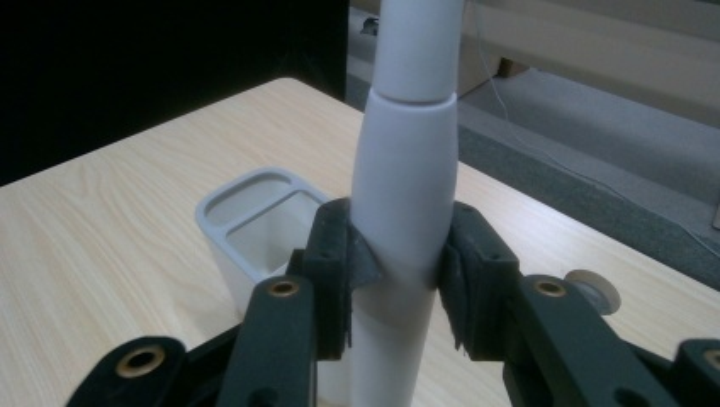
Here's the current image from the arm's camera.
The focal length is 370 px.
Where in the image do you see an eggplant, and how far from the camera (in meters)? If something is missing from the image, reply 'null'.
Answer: null
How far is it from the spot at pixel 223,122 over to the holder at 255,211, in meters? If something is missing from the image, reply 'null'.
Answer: 0.329 m
